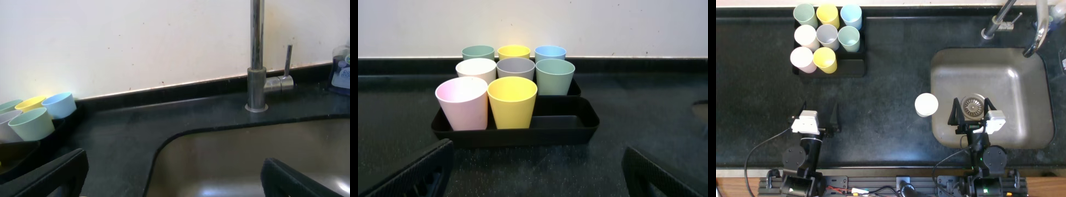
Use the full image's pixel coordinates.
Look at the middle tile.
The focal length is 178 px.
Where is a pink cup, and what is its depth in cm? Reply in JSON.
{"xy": [463, 102], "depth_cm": 23.7}
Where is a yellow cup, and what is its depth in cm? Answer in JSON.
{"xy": [513, 102], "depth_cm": 23.9}
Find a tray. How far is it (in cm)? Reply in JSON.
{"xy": [577, 128], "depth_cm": 26.5}
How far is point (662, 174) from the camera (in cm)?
6.4
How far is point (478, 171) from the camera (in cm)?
25.0
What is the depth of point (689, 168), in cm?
26.4
